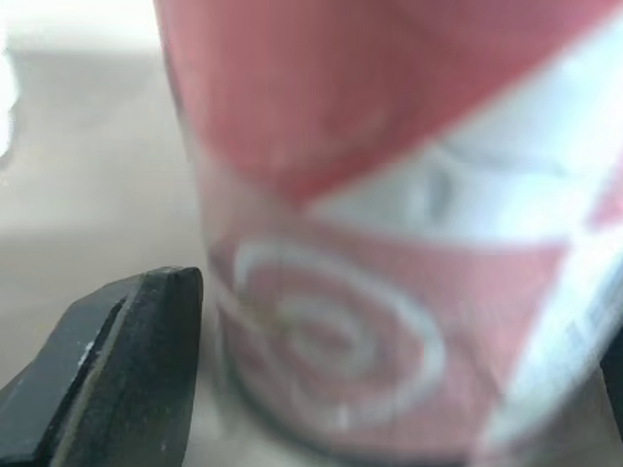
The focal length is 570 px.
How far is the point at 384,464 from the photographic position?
85 mm

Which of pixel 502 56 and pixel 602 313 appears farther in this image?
pixel 602 313

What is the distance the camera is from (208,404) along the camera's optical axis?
3.75 inches

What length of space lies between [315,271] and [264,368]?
2.2 centimetres

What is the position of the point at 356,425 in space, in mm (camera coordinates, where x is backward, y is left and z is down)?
(-75, -6, 26)

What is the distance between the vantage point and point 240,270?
7.5 cm

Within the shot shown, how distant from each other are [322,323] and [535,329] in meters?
0.03

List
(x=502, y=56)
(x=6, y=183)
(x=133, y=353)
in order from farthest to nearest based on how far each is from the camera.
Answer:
(x=6, y=183)
(x=133, y=353)
(x=502, y=56)

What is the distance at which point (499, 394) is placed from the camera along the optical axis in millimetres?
70

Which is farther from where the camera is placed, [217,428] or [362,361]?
[217,428]

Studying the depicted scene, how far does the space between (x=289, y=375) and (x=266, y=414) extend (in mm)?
21

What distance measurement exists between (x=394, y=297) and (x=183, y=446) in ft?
0.12

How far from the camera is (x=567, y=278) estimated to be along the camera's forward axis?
0.07 metres

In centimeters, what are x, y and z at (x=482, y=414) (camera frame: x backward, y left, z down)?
(-7.1, -2.2, 2.3)

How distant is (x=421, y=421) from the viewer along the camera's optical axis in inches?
2.79

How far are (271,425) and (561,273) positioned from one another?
5.2cm

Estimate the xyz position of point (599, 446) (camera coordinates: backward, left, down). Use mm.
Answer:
(-86, -45, 33)

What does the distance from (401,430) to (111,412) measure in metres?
0.04

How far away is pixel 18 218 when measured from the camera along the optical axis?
4.50 inches

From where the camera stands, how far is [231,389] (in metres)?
0.10

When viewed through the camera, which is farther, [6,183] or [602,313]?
[6,183]

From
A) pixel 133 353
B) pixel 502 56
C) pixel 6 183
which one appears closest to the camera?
pixel 502 56

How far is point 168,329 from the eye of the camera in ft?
0.25
